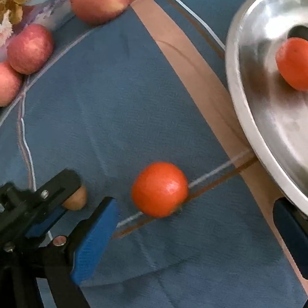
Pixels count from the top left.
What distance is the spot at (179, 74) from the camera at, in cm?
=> I'd estimate 15.1 centimeters.
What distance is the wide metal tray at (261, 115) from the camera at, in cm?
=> I'd estimate 11.3 centimeters.
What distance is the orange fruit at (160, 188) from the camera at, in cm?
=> I'd estimate 11.6 centimeters.
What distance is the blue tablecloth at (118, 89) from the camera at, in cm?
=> I'd estimate 17.2 centimeters.
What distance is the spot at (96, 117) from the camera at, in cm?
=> I'd estimate 17.6 centimeters.
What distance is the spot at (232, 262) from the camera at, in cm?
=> I'd estimate 11.6 centimeters.
